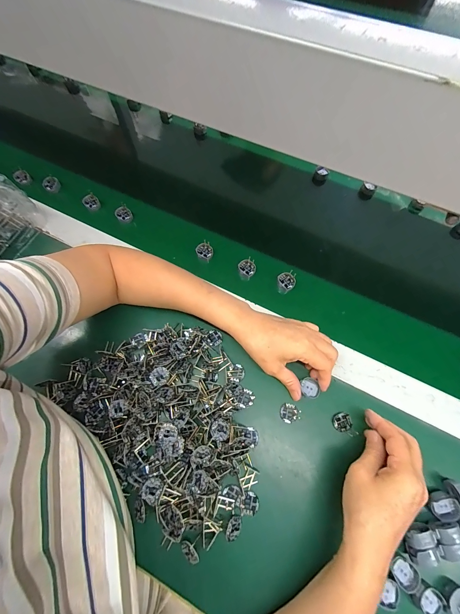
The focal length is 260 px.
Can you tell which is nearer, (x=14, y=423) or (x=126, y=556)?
(x=14, y=423)

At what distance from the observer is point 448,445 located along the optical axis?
331 mm

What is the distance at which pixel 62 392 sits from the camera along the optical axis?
13.53 inches

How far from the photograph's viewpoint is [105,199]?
50.9 cm

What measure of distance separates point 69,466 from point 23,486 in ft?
0.12

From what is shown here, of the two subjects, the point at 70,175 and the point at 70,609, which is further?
the point at 70,175

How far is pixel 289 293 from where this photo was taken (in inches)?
16.79

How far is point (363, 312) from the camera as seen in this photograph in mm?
403

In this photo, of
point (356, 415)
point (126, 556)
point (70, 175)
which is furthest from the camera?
point (70, 175)

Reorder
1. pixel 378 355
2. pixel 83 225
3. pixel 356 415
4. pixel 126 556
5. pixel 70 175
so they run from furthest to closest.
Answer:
pixel 70 175, pixel 83 225, pixel 378 355, pixel 356 415, pixel 126 556

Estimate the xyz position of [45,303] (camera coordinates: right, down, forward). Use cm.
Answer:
(-18.6, -0.3, 26.3)

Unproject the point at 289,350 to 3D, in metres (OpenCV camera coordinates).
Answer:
(0.071, 0.053, 0.313)

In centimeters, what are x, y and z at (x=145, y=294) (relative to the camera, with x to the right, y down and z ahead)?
(-11.3, -1.6, 35.0)

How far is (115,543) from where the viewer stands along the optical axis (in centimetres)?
26.0

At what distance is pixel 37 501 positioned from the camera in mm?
226

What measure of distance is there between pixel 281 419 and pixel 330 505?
0.341ft

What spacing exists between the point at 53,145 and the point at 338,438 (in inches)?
56.72

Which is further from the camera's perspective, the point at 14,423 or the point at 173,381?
the point at 173,381

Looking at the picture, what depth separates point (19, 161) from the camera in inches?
21.05

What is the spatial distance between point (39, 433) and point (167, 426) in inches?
5.27

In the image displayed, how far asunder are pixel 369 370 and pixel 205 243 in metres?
0.31

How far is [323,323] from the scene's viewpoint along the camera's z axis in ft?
1.35

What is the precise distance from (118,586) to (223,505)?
0.12 m
